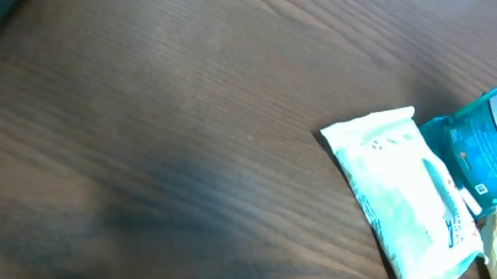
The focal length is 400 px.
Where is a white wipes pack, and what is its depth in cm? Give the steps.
Pixel: (399, 178)
Endpoints: (368, 220), (450, 179)
Apparent size = √((450 − 368)² + (220 − 179)²) = 92 px
Real size ≈ 5.6 cm
Distance from the camera = focal length × real size ÷ apparent size = 400 × 5.6 ÷ 92 = 24.3 cm
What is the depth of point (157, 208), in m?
0.21
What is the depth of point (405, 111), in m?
0.28
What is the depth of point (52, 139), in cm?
19.8
